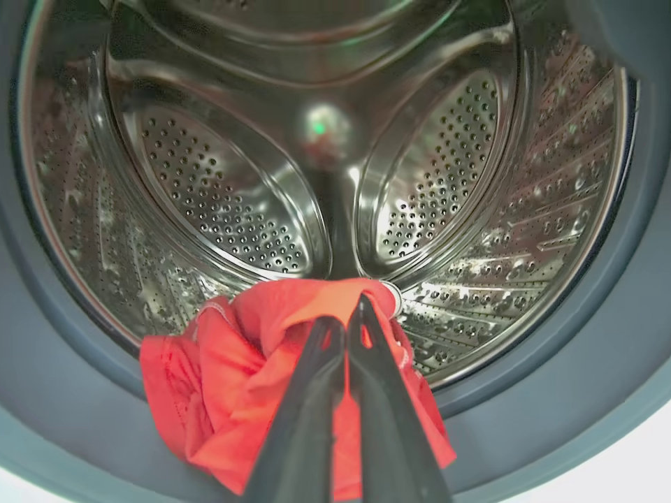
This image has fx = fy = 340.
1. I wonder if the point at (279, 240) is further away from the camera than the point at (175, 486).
Yep
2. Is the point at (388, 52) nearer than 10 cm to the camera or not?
Nope
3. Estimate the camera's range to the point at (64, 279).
Along the camera's viewing axis, the point at (64, 279) is 17 cm out.
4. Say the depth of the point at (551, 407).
The estimated depth of the point at (551, 407) from the camera is 18 cm.
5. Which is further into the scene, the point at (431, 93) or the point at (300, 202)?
Between the point at (431, 93) and the point at (300, 202), the one lying at greater depth is the point at (300, 202).
